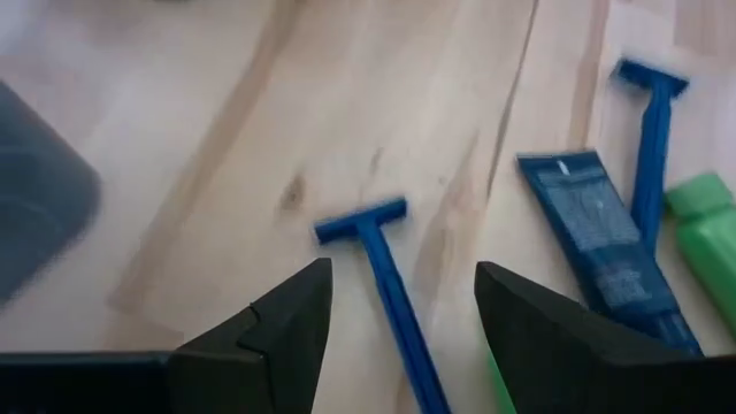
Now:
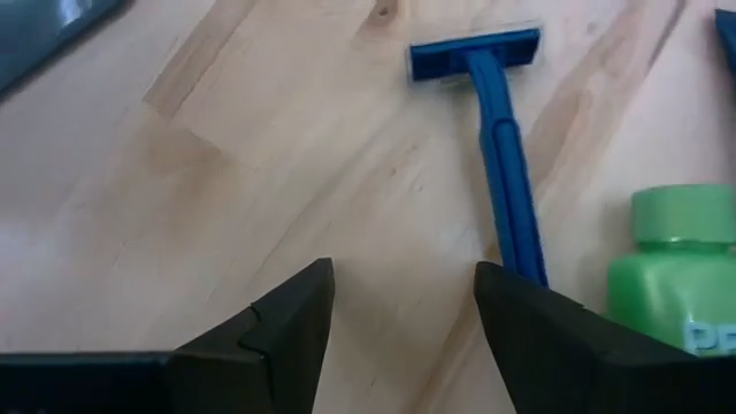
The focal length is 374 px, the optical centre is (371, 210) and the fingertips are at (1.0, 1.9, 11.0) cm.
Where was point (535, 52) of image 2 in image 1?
[406, 211]
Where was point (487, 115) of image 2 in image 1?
[376, 269]
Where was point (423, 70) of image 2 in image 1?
[327, 238]
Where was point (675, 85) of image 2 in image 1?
[506, 209]
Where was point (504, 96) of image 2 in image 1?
[386, 254]
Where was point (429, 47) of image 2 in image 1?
[328, 226]
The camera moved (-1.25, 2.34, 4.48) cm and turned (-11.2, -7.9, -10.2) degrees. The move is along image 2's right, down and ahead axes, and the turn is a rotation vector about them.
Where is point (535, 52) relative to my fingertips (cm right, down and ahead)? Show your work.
In image 1: (406, 211)
Lens distortion: small
Without the rotation = (406, 211) rotated by (11.2, 7.9, 10.2) degrees = (466, 148)
Parallax in y = 148 - 52 = 96 px
Pixels from centre = 148 - 210 = -62 px
Depth = (focal length * move down - pixels from centre * move ahead) / parallax = (374 * 2.34 - (-62) * 4.48) / 96 = (875.16 - (-277.76)) / 96 = 1152.92 / 96 = 12.0 cm
Right of the camera = (x - centre x) * depth / focal length = (535 - 371) * 12.0 / 374 = 5.3 cm
Down from the camera = (y - centre y) * depth / focal length = (52 - 210) * 12.0 / 374 = -5.1 cm
From the fingertips = (right, down, depth) - fingertips = (5.3, -5.1, 12.0) - (1.0, 1.9, 11.0) = (4.3, -7.0, 1.0) cm
Between the fingers? no
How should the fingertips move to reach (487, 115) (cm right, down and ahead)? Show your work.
In image 1: (376, 269)
Lens distortion: small
Without the rotation = (376, 269) rotated by (11.2, 7.9, 10.2) degrees = (423, 200)
Parallax in y = 200 - 115 = 85 px
Pixels from centre = 200 - 210 = -10 px
Depth = (focal length * move down - pixels from centre * move ahead) / parallax = (374 * 2.34 - (-10) * 4.48) / 85 = (875.16 - (-44.8)) / 85 = 919.96 / 85 = 10.8 cm
Right of the camera = (x - centre x) * depth / focal length = (487 - 371) * 10.8 / 374 = 3.3 cm
Down from the camera = (y - centre y) * depth / focal length = (115 - 210) * 10.8 / 374 = -2.7 cm
From the fingertips = (right, down, depth) - fingertips = (3.3, -2.7, 10.8) - (1.0, 1.9, 11.0) = (2.3, -4.6, -0.2) cm
Between the fingers? no
